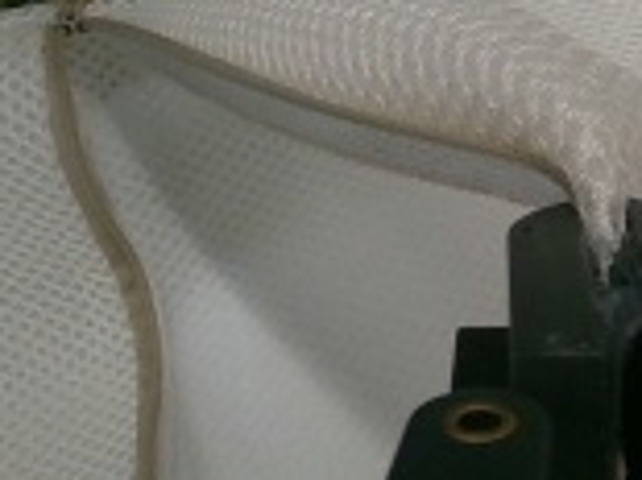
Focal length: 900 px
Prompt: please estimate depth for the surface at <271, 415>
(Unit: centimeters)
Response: 22.7 centimeters from the camera.

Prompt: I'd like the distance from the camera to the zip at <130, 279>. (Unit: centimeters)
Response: 24.1 centimeters.

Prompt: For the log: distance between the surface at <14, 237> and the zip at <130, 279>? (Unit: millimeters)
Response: Just about 30 millimeters.

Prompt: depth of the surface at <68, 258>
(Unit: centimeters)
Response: Somewhere near 24.2 centimeters.

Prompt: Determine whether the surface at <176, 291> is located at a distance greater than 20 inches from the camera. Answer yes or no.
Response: no

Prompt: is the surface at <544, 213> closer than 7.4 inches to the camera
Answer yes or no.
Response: yes

